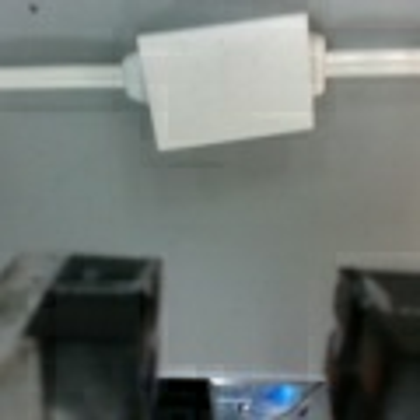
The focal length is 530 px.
### Say the white bar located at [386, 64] is blown leftward. Does it drift toward the edge or the middle of the image?
the middle

### Horizontally in the camera view, the space between the white bar and the white block located at [222, 82] lies on which side of the white block located at [222, 82], right or left?
right

